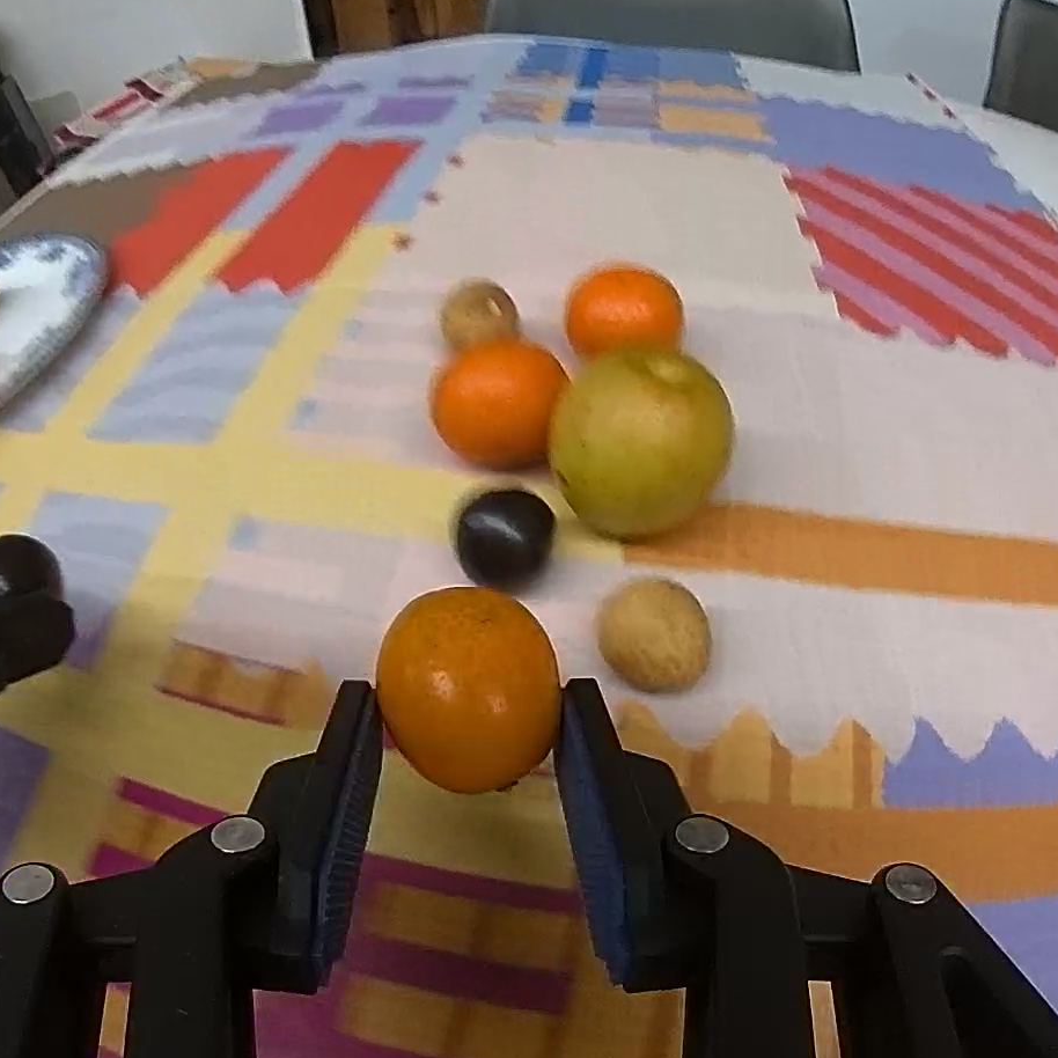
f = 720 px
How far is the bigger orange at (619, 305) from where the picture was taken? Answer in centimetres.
21.2 centimetres

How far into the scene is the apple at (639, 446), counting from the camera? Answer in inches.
6.4 inches

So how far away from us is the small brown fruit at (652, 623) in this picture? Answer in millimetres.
151 millimetres

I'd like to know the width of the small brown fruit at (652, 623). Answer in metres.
0.026 metres

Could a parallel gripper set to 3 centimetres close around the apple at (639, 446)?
Nope

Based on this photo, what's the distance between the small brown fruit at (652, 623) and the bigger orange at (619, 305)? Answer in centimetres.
10.8 centimetres

